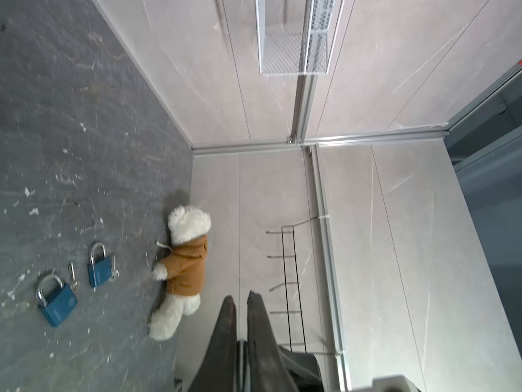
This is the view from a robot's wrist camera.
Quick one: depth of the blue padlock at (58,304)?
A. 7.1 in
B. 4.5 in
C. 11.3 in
C
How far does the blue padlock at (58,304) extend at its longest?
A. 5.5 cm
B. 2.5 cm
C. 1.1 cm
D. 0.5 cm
A
